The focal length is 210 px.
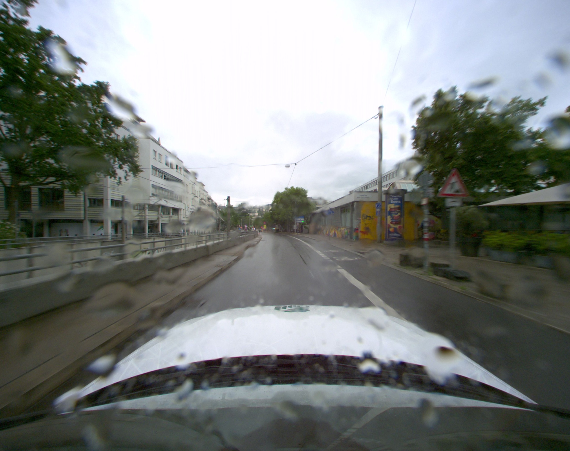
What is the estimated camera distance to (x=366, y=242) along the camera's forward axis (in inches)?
728

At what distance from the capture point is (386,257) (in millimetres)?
9761

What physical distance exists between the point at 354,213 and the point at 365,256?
488 inches

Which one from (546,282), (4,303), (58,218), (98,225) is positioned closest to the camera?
(4,303)

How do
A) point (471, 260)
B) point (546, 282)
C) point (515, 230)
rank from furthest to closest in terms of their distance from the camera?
point (515, 230) → point (471, 260) → point (546, 282)

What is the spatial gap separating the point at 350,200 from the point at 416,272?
15.3m

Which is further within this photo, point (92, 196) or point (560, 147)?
point (92, 196)

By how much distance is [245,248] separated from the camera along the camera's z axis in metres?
14.6

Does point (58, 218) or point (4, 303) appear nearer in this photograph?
point (4, 303)

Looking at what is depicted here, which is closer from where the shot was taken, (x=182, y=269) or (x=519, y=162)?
(x=182, y=269)

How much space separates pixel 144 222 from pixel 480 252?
4393 centimetres

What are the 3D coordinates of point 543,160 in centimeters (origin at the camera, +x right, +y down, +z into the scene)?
(1588, -394, 1330)

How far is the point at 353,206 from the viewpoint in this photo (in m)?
22.2

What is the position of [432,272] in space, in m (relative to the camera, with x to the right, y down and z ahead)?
(4.32, 1.45, 6.42)

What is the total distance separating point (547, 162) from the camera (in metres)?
13.0

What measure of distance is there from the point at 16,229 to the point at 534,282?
1176 inches

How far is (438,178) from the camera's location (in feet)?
51.4

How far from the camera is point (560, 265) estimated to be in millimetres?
6562

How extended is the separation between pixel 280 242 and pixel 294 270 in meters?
14.3

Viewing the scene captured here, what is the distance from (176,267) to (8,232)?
19.6 metres

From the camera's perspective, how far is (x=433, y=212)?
2037cm

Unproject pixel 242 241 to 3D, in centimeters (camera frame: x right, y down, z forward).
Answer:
(-420, 148, 1905)

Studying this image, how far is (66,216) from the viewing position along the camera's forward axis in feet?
92.9
